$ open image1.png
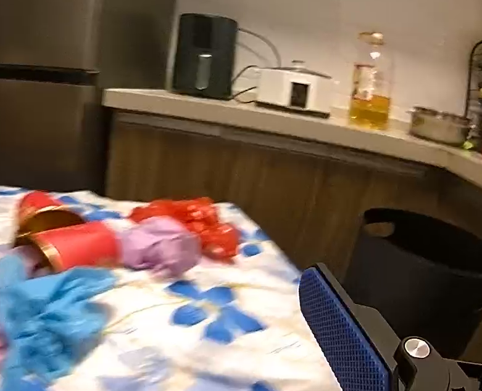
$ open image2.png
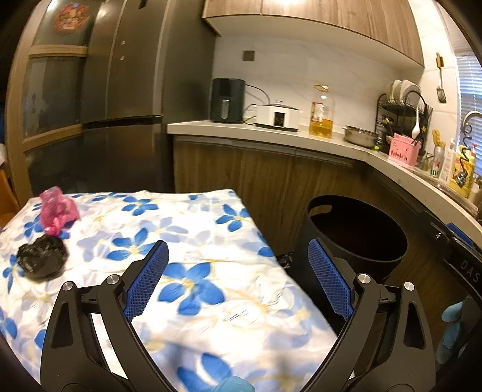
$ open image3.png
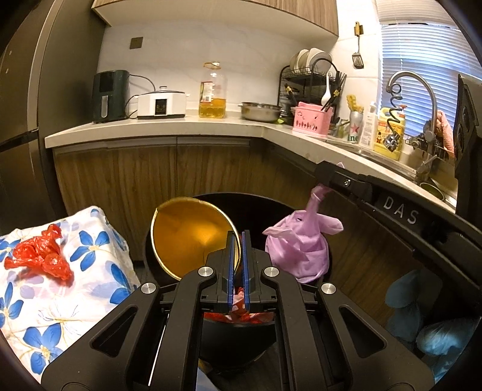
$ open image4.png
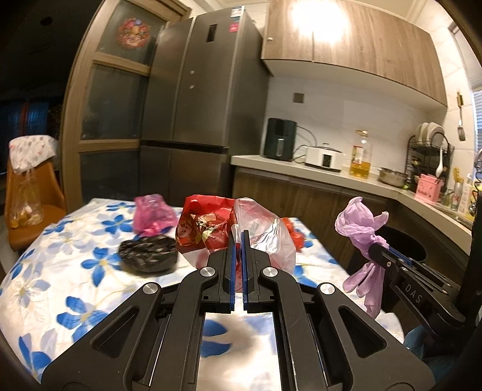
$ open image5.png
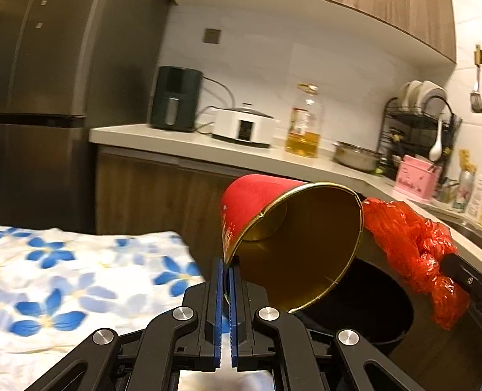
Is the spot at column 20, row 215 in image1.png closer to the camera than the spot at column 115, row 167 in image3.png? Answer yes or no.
yes
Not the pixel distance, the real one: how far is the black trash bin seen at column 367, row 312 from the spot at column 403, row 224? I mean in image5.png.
29.1 cm
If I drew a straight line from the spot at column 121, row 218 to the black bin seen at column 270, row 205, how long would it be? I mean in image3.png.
73.0 cm
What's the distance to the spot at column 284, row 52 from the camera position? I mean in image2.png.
104.7 cm
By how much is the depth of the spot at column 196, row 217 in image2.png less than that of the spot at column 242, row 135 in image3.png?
28.9 cm
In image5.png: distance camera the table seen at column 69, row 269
32.3 cm
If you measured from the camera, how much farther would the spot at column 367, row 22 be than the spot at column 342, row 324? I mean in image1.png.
129.8 cm
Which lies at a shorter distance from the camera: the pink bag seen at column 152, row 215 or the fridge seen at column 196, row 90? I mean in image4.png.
the pink bag
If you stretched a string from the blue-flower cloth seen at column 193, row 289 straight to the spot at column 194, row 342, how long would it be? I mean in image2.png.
8.0 cm
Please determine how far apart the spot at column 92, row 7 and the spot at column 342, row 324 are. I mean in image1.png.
97.9 cm
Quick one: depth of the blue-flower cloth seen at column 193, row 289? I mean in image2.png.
21.9 cm
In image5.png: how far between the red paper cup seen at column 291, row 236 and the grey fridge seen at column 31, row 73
100.7 cm
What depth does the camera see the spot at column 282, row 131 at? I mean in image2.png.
87.5 cm
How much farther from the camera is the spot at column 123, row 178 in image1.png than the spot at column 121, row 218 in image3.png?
36.2 cm
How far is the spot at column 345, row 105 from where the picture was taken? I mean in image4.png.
121.0 cm
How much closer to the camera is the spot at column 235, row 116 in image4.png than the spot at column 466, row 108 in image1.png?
43.1 cm
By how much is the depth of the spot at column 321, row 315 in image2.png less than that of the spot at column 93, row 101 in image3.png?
46.9 cm
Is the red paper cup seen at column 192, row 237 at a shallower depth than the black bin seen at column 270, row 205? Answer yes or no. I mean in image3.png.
yes
